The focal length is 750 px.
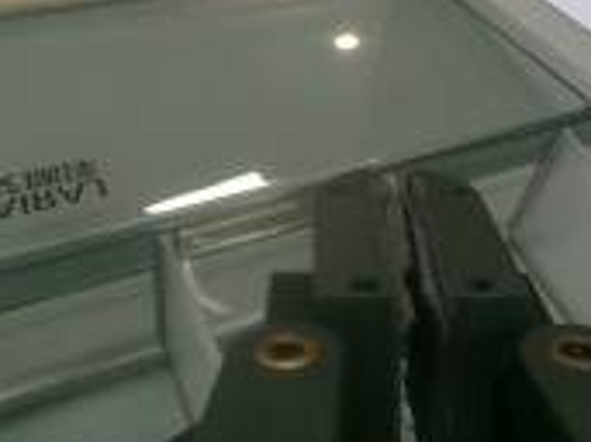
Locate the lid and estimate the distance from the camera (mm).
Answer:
(243, 84), 227 mm

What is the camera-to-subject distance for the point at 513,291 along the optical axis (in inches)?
3.05

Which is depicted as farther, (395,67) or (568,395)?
(395,67)

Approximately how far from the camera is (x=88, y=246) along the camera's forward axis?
144 millimetres

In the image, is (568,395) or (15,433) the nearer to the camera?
(568,395)

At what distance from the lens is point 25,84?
0.216m

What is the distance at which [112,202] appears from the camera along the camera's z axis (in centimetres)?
18.9

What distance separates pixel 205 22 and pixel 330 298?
186 millimetres

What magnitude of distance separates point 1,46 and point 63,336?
4.23 inches

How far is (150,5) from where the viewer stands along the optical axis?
247mm

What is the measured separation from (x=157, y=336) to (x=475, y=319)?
0.107m

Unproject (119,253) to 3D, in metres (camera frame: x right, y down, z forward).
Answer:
(-0.034, 0.006, 0.147)

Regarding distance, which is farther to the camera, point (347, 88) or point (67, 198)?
point (347, 88)

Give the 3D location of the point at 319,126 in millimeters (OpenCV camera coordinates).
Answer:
(7, -28, 219)

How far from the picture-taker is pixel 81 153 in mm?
199

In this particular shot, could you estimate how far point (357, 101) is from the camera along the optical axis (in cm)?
22.8

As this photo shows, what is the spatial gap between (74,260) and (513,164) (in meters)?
0.104

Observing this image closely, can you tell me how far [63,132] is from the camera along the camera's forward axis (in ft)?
0.668
